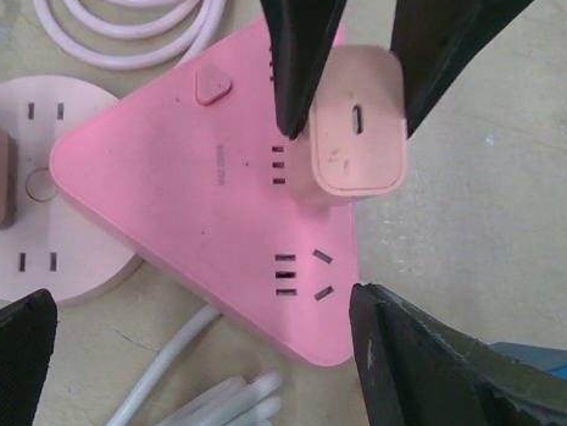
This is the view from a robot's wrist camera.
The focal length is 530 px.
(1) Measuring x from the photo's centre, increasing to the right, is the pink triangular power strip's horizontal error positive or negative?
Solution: Negative.
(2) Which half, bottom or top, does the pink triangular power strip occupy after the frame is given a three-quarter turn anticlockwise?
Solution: Top.
